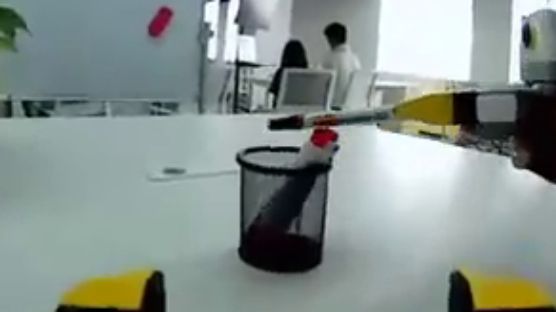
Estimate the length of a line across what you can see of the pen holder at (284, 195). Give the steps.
Real size ≈ 7.2 cm
Opposite edges: (242, 209), (324, 209)
Size in the image = 324 - 242 = 82 px
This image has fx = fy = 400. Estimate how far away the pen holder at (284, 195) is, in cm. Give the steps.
Depth = focal length · real size / size in the image = 400 · 7.2 / 82 = 35.1 cm
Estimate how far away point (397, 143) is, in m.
0.99
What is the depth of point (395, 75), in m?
5.15
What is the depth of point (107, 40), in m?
1.29
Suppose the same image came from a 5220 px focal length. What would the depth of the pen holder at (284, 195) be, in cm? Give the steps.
Depth = focal length · real size / size in the image = 5220 · 7.2 / 82 = 458.3 cm
